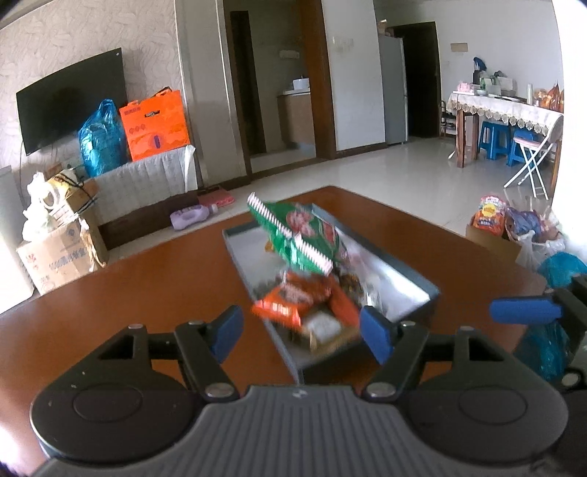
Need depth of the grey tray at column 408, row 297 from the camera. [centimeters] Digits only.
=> 31
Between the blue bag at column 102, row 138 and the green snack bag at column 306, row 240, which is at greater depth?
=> blue bag
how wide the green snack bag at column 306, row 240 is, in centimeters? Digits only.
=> 6
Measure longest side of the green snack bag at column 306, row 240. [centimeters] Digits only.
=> 10
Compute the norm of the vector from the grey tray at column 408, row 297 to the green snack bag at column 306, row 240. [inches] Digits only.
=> 6
